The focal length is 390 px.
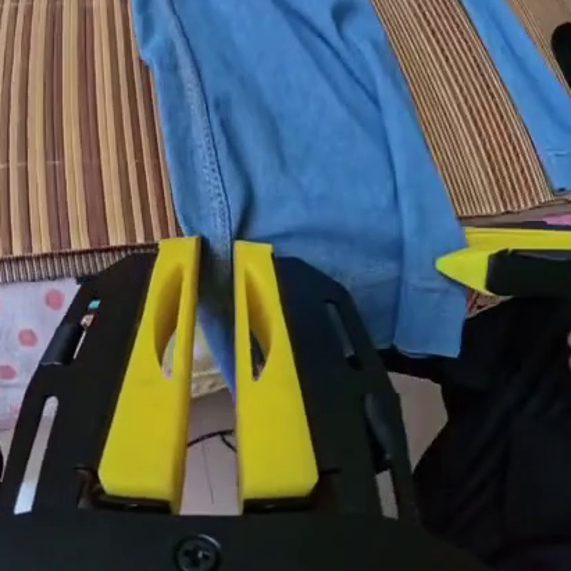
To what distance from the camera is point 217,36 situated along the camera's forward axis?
0.217m

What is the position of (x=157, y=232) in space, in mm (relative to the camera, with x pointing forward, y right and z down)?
(180, -61, -25)

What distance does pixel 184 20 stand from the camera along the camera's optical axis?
20.6cm

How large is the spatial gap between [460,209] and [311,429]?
0.289 meters

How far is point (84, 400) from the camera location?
7.1 centimetres

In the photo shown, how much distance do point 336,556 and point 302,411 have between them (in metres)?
0.031

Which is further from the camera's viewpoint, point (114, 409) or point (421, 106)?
point (421, 106)

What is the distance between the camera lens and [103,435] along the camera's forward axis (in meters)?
0.066

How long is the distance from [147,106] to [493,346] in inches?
21.48

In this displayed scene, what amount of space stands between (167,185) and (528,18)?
30.11 inches

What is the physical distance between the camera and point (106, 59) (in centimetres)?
18.0

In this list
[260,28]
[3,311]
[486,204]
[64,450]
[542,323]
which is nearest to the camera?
[64,450]

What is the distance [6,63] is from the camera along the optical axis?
15.4 centimetres

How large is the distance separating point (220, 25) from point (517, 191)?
33.0cm

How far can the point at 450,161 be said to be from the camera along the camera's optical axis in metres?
0.316

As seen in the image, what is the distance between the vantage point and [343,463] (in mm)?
70

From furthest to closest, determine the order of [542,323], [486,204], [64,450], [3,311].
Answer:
[542,323] > [486,204] > [3,311] > [64,450]

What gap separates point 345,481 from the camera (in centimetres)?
6.8

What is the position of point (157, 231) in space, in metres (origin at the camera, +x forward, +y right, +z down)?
(0.180, -0.061, -0.026)

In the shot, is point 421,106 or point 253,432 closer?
point 253,432

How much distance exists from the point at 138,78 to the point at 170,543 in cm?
21.6

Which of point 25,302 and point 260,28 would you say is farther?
point 260,28

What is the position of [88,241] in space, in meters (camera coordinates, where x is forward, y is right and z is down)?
(0.165, -0.091, -0.020)
